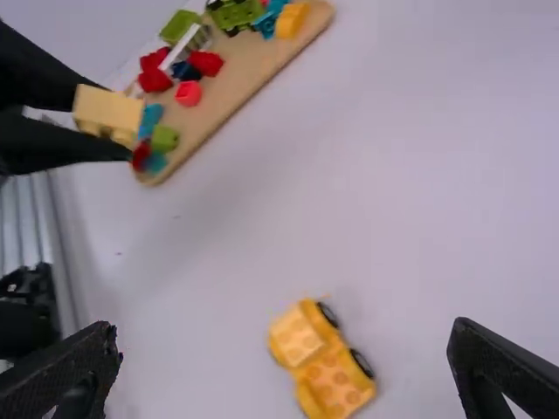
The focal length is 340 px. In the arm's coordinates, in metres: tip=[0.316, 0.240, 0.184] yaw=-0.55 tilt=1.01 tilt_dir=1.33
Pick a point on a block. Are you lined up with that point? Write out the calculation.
Block: at (109, 114)
Where the gripper would land, going straight down: (405, 374)
Offset right in the image ≈ -0.095 m
Offset up in the image ≈ 0.115 m
Image right, in the arm's axes = (cos(yaw), sin(yaw)) = (cos(-0.55), sin(-0.55)) = (0.853, -0.523)
Image up, in the arm's axes = (-sin(yaw), cos(yaw)) = (0.523, 0.853)
Move = offset right × image right + offset up × image up = -0.095 × (0.853, -0.523) + 0.115 × (0.523, 0.853) = (-0.021, 0.148) m
Goal = tip + move = (0.316, 0.240) + (-0.021, 0.148) = (0.295, 0.388) m
Distance to move = √((-0.021)² + 0.148²) = 0.149 m
Lined up (within 0.02 m)? 0.149 ≥ 0.02, so no
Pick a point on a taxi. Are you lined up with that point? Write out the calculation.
Taxi: at (322, 358)
Where the gripper would land, going straight down: (405, 374)
Offset right in the image ≈ -0.060 m
Offset up in the image ≈ 0.012 m
Image right, in the arm's axes = (cos(yaw), sin(yaw)) = (cos(-0.55), sin(-0.55)) = (0.853, -0.523)
Image up, in the arm's axes = (-sin(yaw), cos(yaw)) = (0.523, 0.853)
Move = offset right × image right + offset up × image up = -0.060 × (0.853, -0.523) + 0.012 × (0.523, 0.853) = (-0.045, 0.042) m
Goal = tip + move = (0.316, 0.240) + (-0.045, 0.042) = (0.271, 0.282) m
Distance to move = √((-0.045)² + 0.042²) = 0.062 m
Lined up (within 0.02 m)? 0.062 ≥ 0.02, so no
